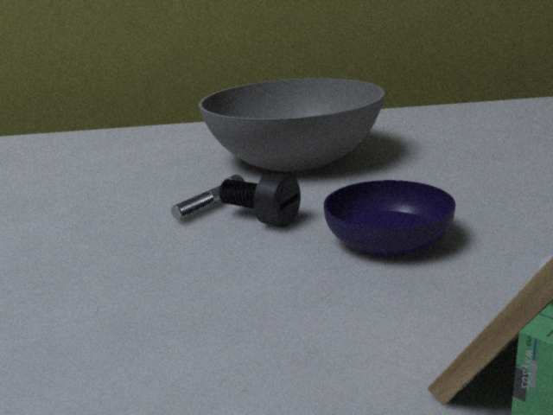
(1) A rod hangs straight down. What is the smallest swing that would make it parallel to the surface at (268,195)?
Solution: ~31 deg
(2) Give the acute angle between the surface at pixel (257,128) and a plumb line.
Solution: ~13 deg
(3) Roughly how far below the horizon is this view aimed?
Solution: ~22 deg
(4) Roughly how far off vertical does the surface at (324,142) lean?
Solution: ~29 deg
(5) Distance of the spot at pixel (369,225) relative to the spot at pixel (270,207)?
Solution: ~7.1 cm
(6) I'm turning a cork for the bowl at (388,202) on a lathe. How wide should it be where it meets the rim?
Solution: ~8.3 cm
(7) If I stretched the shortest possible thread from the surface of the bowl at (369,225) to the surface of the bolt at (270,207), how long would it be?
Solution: ~3.1 cm
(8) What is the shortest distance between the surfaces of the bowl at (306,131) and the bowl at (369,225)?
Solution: ~7.9 cm
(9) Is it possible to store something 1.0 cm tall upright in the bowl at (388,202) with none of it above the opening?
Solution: Yes
